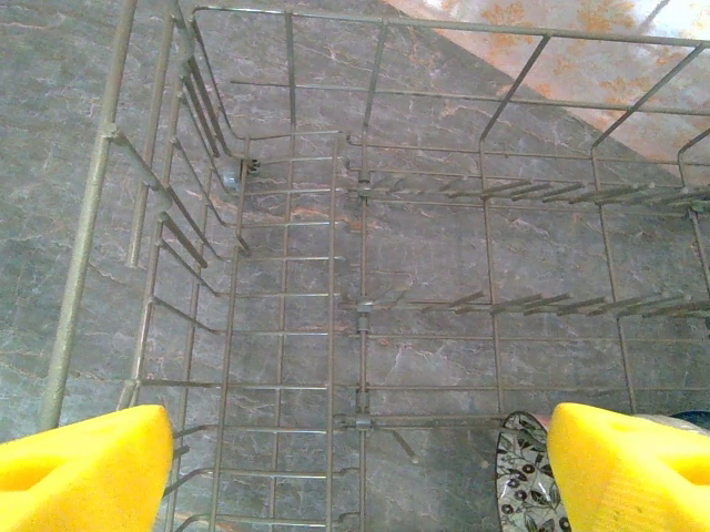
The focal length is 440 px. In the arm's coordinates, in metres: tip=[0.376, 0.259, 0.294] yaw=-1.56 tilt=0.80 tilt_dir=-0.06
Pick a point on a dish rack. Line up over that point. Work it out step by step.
Dish rack: at (85, 221)
Going straight down, the gripper lands at: (334, 420)
Error right in the picture: about -0.086 m
Error up in the picture: about 0.061 m
Picture right, in the arm's axes = (cos(yaw), sin(yaw)) = (cos(-1.56), sin(-1.56)) = (0.011, -1.000)
Picture up, in the arm's axes = (-sin(yaw), cos(yaw)) = (1.000, 0.011)
Move = error right * picture right + error up * picture up = -0.086 * (0.011, -1.000) + 0.061 * (1.000, 0.011) = (0.060, 0.087) m
Target = tip + move = (0.376, 0.259) + (0.060, 0.087) = (0.436, 0.346) m
Distance to move = sqrt(0.060^2 + 0.087^2) = 0.106 m
Already lined up (within 0.02 m)? 0.106 >= 0.02, so no
